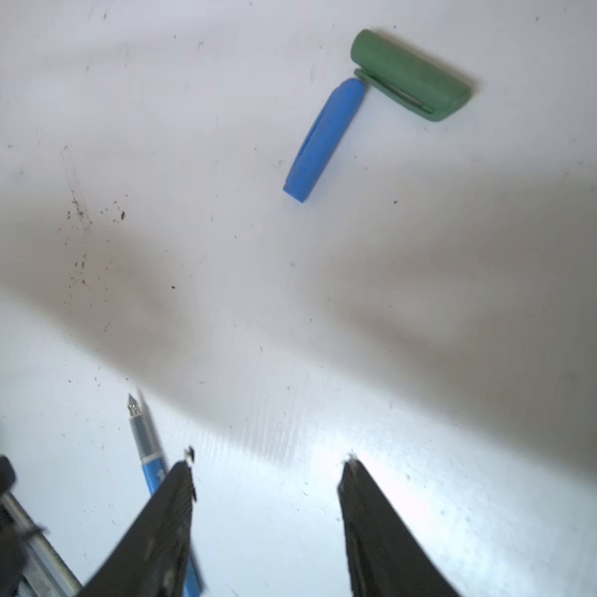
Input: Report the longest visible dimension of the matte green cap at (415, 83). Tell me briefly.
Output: Probably 5.7 cm.
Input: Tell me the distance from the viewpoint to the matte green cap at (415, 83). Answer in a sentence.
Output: The camera is 14.3 cm from the matte green cap at (415, 83).
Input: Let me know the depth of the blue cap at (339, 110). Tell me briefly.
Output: Roughly 16.1 cm from the viewpoint.
